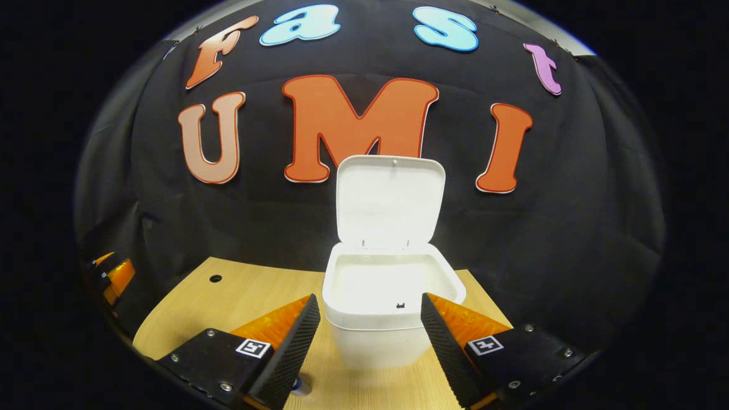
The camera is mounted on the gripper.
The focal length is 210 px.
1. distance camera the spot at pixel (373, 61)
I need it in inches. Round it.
Close to 14 inches.
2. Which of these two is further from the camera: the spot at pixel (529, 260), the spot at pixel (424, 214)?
That would be the spot at pixel (529, 260).
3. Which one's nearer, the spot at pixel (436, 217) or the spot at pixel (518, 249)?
The spot at pixel (436, 217).
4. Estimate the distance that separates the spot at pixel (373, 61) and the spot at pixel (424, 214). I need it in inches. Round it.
Best guess: 16 inches.
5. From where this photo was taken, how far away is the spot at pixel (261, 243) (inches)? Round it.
23 inches or so.
